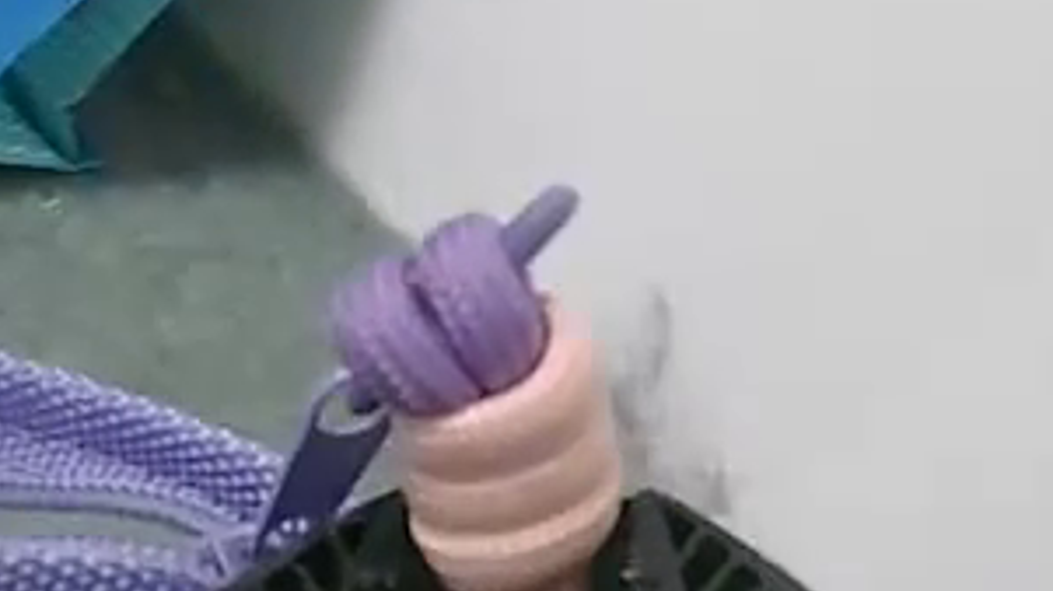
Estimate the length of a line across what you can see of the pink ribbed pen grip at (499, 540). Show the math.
Real size ≈ 1.4 cm
Opposite edges: (425, 551), (609, 526)
Size in pixels = √((609 − 425)² + (551 − 526)²) = 186 px
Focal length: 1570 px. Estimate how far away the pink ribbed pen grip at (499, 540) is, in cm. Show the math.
Distance = focal length × real size ÷ size in pixels = 1570 × 1.4 ÷ 186 = 11.8 cm
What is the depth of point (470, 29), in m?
0.539
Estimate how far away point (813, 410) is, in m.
0.485
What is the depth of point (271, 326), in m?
0.509
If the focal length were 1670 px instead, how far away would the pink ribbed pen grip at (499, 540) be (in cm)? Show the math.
Distance = focal length × real size ÷ size in pixels = 1670 × 1.4 ÷ 186 = 12.6 cm
